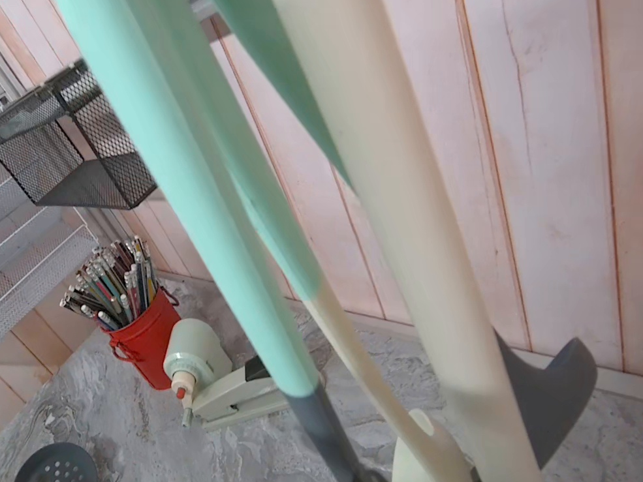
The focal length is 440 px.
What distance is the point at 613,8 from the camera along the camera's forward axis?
0.955 ft

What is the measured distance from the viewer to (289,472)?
435 mm

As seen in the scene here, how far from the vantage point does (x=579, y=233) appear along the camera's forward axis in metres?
0.384

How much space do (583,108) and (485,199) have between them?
0.094m

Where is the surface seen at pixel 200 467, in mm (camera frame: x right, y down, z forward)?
(-137, 238, 470)

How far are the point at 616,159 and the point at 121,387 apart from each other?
617 mm

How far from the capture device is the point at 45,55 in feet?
1.944

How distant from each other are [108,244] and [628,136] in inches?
29.11

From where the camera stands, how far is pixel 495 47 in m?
0.330

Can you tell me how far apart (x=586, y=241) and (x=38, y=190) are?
0.675 m

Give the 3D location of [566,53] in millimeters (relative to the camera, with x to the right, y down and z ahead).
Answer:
(142, -106, 316)

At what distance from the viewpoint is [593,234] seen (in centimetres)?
37.9

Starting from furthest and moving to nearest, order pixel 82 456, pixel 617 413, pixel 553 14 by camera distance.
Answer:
pixel 82 456 → pixel 617 413 → pixel 553 14

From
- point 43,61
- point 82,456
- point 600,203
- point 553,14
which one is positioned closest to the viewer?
point 553,14

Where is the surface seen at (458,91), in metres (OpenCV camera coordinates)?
(0.094, -0.102, 0.359)

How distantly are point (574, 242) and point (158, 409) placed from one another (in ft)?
1.588

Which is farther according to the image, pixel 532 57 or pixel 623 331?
pixel 623 331

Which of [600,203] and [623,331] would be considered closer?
[600,203]

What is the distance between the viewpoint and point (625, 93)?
0.315 m

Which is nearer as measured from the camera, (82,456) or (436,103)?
(436,103)

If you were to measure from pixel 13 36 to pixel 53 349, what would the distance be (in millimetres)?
536

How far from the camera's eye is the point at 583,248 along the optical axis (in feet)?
1.277

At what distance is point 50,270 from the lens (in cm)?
69.0
